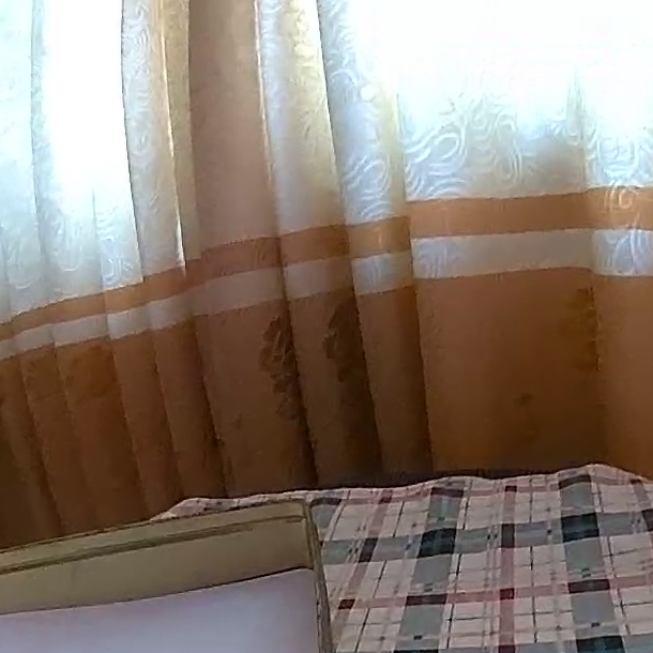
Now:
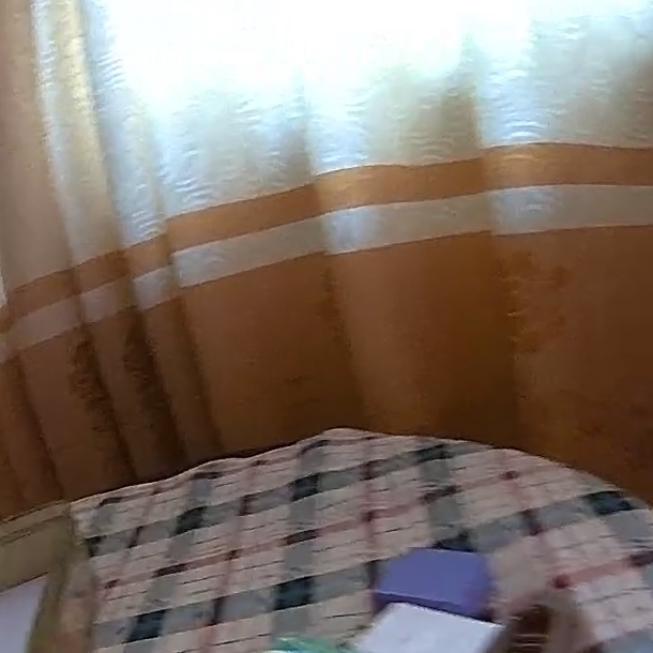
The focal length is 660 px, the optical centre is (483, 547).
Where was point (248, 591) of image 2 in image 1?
[540, 643]
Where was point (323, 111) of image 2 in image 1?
[612, 121]
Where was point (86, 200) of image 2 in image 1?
[304, 166]
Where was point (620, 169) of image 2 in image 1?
out of view
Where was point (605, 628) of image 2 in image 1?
out of view
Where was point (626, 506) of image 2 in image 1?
out of view
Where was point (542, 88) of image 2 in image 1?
out of view
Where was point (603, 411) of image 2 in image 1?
out of view
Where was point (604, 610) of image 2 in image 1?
out of view
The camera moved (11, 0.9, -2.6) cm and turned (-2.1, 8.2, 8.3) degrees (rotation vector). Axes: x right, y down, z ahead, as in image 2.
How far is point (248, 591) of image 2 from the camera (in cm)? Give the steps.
In image 1: (540, 643)
Lens distortion: too large to triangulate
Depth ≈ 32.4 cm
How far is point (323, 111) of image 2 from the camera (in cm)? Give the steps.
In image 1: (612, 121)
Lens distortion: too large to triangulate
Depth ≈ 40.9 cm
